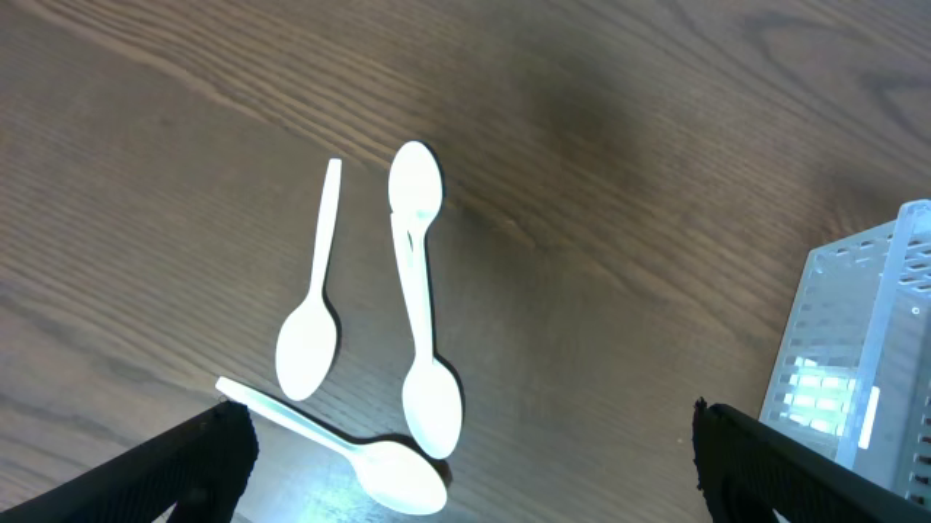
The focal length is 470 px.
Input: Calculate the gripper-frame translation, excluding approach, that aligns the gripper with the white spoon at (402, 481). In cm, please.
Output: 4.3 cm left, then 19.2 cm down
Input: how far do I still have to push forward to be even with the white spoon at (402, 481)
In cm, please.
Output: roughly 14.2 cm
